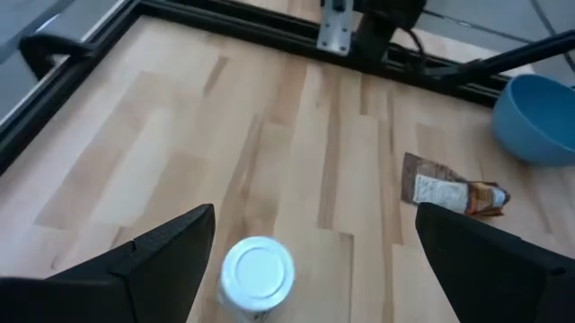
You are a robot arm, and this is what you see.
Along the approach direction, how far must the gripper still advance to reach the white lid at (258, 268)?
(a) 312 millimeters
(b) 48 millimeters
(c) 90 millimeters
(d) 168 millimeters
b
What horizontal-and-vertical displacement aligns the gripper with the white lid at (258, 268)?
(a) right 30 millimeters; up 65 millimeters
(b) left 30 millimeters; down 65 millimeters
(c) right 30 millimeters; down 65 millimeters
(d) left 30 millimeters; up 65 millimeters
b
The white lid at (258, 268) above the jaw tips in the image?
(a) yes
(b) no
b
